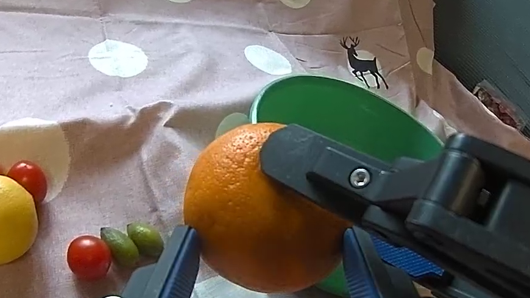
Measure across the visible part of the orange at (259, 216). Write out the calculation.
Real size ≈ 5.7 cm
Endpoints: (211, 143), (305, 287)
Size in pixels = sqrt((305 - 211)^2 + (287 - 143)^2) = 172 px
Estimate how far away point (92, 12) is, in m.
0.388
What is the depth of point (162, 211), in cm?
23.6
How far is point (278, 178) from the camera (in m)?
0.104
